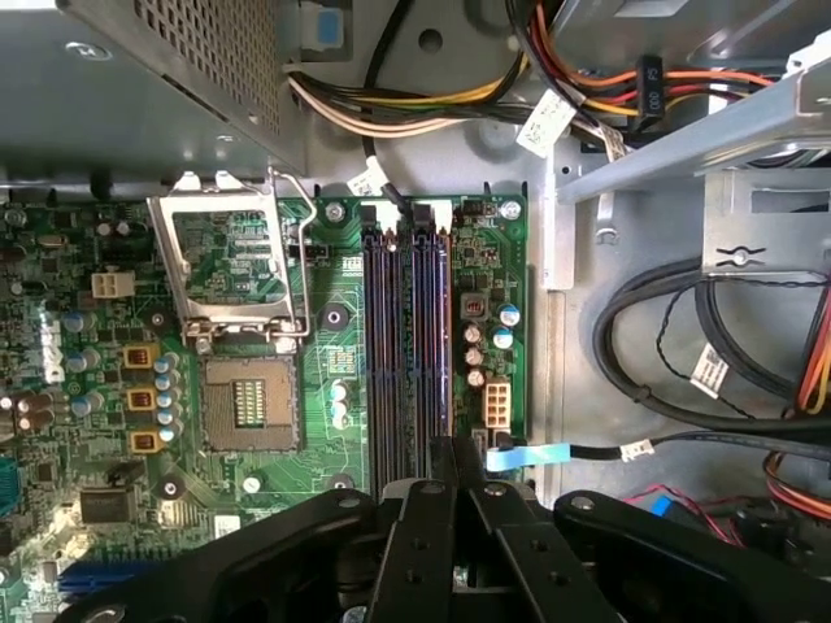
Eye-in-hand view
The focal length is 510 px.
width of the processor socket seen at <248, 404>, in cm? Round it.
About 4 centimeters, judging by the image.
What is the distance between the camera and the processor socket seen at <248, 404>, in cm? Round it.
The depth is 22 centimeters.
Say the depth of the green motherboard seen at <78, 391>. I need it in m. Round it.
About 0.22 meters from the camera.
